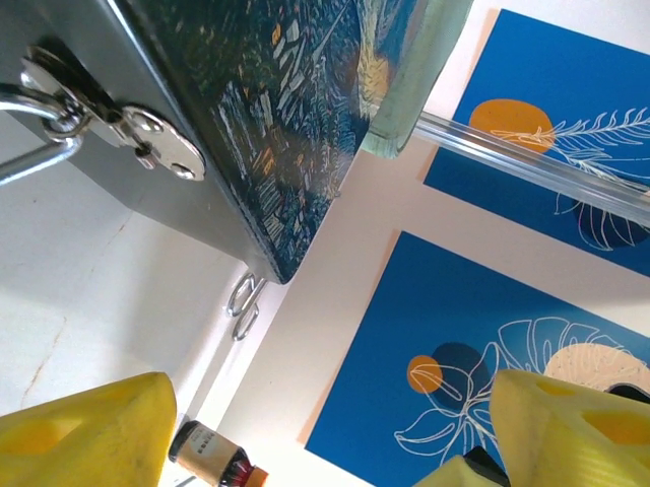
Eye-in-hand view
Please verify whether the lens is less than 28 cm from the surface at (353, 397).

No

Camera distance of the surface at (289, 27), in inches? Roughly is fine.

Approximately 3 in

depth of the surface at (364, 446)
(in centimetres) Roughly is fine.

Approximately 64 cm

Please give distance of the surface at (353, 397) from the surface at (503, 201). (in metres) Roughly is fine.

Approximately 0.47 m

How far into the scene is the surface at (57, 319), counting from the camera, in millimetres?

Approximately 176 mm

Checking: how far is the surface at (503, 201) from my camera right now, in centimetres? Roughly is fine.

Approximately 79 cm

